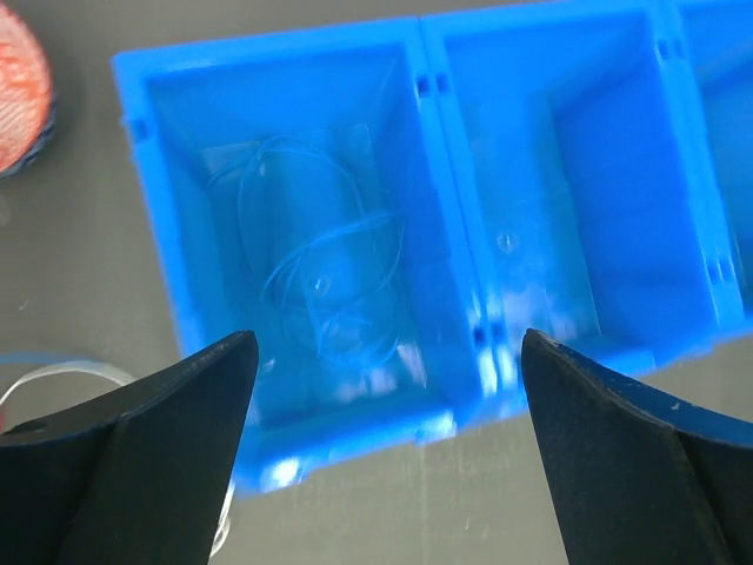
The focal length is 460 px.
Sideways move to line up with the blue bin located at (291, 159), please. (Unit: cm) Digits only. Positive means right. -7.0
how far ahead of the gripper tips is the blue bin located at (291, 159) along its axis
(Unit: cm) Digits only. 20.3
